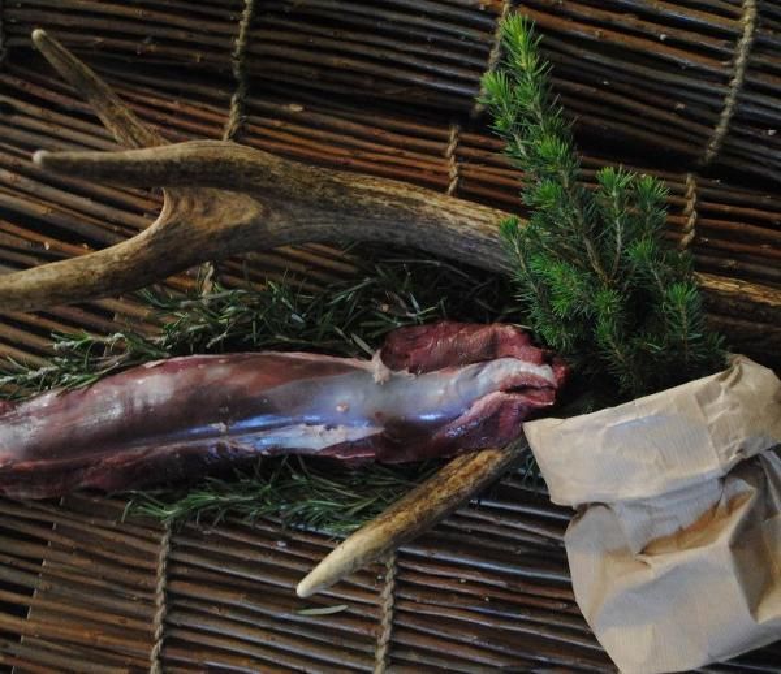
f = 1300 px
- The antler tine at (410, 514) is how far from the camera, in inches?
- ~25.9 inches
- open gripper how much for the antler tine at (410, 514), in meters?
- ~0.019 meters
